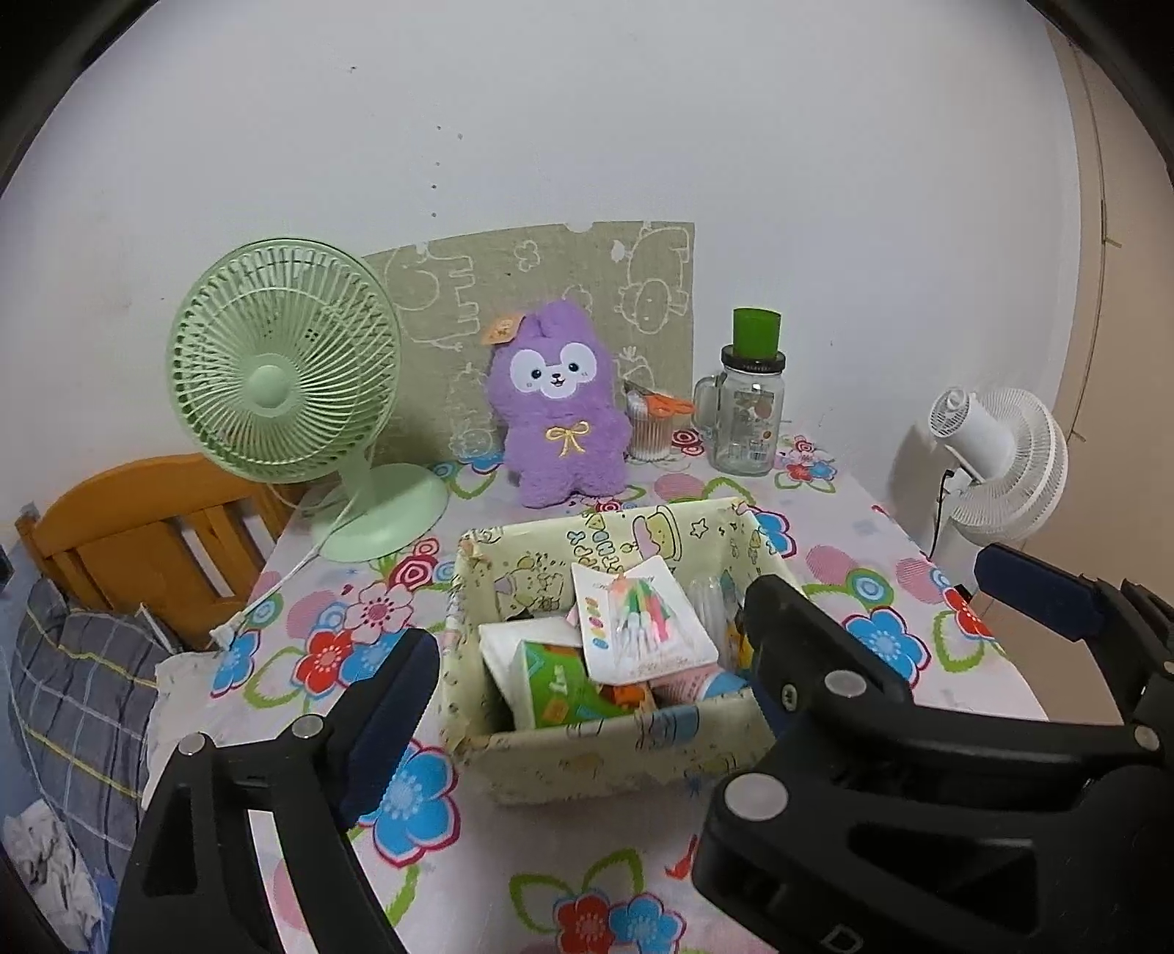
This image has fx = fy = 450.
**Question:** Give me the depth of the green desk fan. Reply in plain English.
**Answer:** The green desk fan lies at roughly 27.8 cm from the camera.

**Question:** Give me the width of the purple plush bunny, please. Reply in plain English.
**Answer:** The breadth of the purple plush bunny is about 12.7 cm.

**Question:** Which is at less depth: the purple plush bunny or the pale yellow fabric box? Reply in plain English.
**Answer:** Of the purple plush bunny and the pale yellow fabric box, the lower depth value goes to the pale yellow fabric box.

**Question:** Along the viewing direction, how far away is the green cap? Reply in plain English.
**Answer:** Along the camera's viewing axis, the green cap is 42.3 cm out.

